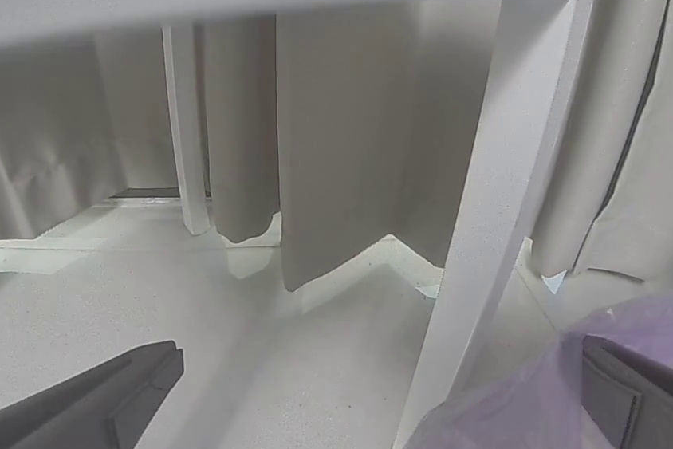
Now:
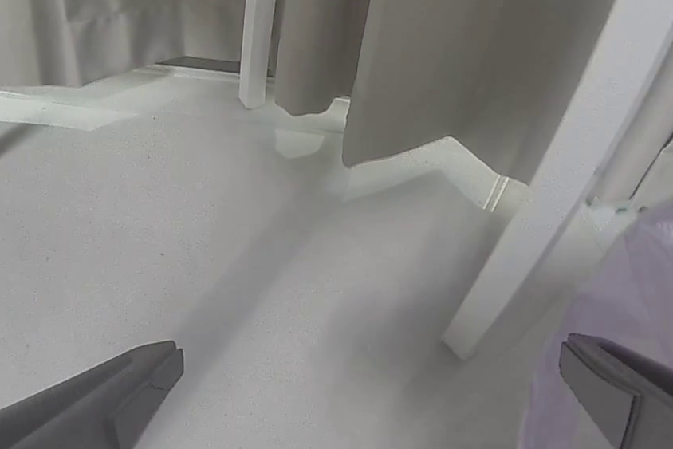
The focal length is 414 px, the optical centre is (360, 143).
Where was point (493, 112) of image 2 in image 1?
[423, 210]
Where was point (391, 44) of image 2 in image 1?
[304, 181]
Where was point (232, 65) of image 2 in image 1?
[173, 191]
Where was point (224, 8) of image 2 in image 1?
[157, 141]
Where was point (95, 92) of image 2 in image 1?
[50, 237]
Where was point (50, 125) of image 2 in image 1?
[16, 273]
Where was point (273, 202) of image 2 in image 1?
[226, 333]
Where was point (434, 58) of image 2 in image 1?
[353, 178]
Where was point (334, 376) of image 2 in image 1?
out of view
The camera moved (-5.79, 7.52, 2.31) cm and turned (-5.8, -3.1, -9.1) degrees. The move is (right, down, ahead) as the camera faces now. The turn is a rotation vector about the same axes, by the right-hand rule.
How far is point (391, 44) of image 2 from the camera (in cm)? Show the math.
Match in image 1: (304, 181)
Lens distortion: small
Corrected for the turn = (304, 181) rotated by (5.8, 3.1, 9.1) degrees = (325, 132)
Shift in y = 132 - 44 = 88 px
Pixels from centre = 132 - 143 = -11 px
Depth = (focal length * move down - pixels from centre * move ahead) / shift = (414 * 7.52 - (-11) * 2.31) / 88 = (3113.28 - (-25.41)) / 88 = 3138.69 / 88 = 35.7 cm
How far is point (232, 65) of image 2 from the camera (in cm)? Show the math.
Match in image 1: (173, 191)
Lens distortion: too large to triangulate
Depth: about 53.2 cm
